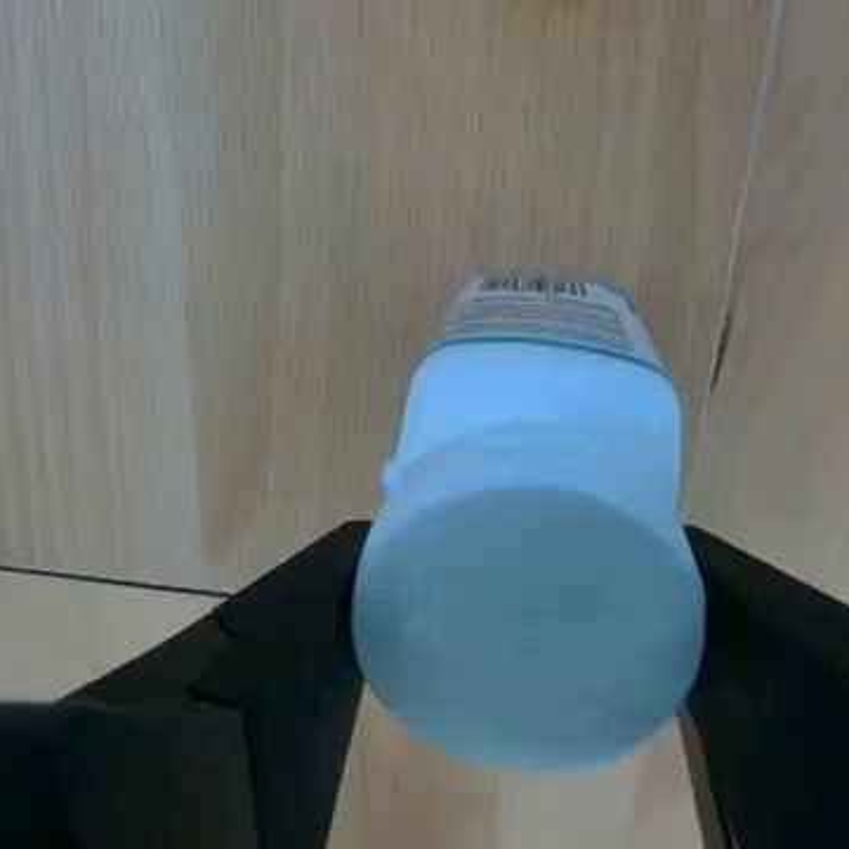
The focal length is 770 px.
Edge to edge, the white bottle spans three centimetres.
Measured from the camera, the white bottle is eight centimetres away.
